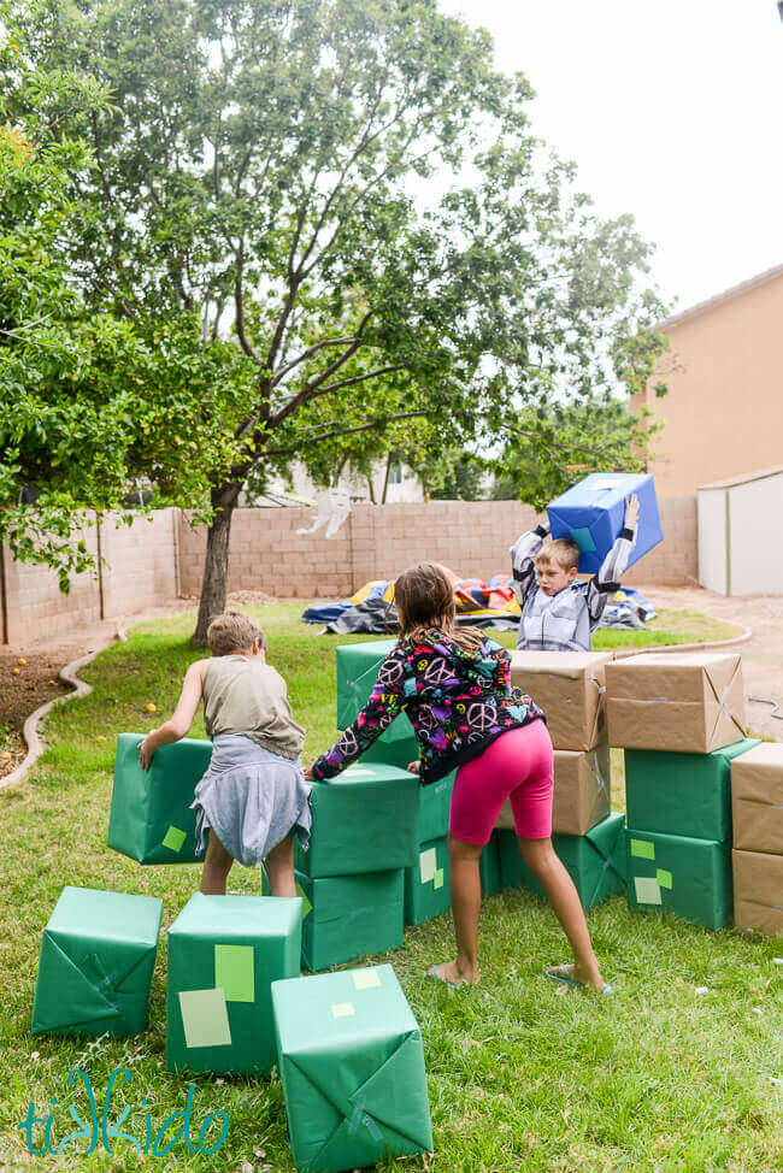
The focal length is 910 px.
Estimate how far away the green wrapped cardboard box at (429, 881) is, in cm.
381.3
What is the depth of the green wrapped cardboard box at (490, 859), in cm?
405.9
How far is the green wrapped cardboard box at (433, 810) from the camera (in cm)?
374.8
